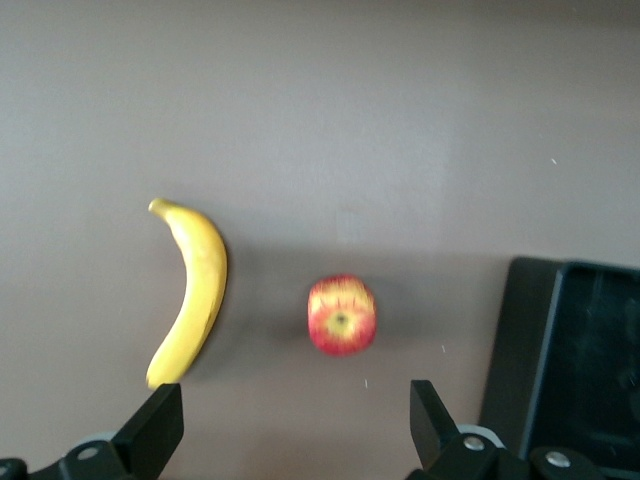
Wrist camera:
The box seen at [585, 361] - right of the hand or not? yes
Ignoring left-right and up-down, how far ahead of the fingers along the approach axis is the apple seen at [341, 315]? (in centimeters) 17.9
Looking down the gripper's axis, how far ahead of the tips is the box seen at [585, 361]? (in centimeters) 23.3
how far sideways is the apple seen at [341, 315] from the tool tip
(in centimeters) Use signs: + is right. 2.6
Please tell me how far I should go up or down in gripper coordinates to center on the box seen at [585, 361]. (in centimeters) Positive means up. -8.2
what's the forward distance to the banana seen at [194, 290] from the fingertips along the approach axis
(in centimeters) 20.7
